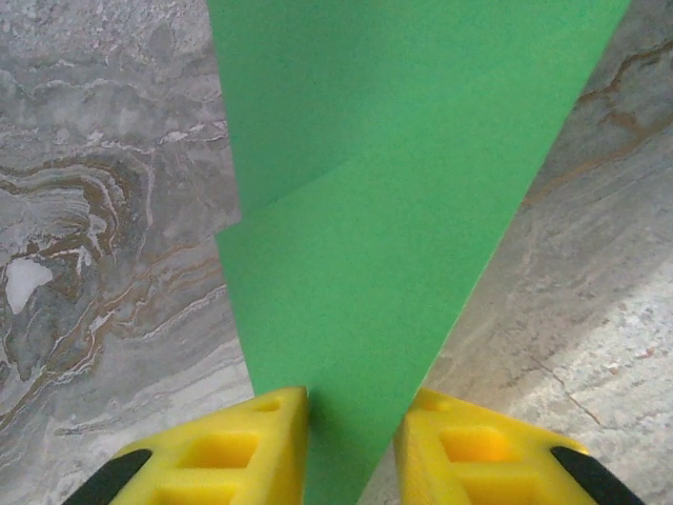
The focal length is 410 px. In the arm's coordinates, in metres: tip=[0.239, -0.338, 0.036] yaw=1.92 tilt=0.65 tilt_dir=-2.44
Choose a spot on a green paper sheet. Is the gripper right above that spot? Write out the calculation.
Green paper sheet: pixel (379, 210)
Where the gripper would land: (347, 408)
Error right in the picture ≈ 0.010 m
Error up in the picture ≈ 0.042 m
Picture right, in the arm's axes = (cos(yaw), sin(yaw)) = (cos(1.92), sin(1.92)) = (-0.342, 0.940)
Picture up, in the arm's axes = (-sin(yaw), cos(yaw)) = (-0.940, -0.342)
Move = error right × picture right + error up × picture up = 0.010 × (-0.342, 0.940) + 0.042 × (-0.940, -0.342) = (-0.043, -0.005) m
New position = tip + move = (0.239, -0.338) + (-0.043, -0.005) = (0.196, -0.343) m
Distance to move = √((-0.043)² + (-0.005)²) = 0.043 m
Lined up (within 0.02 m)? 0.043 ≥ 0.02, so no
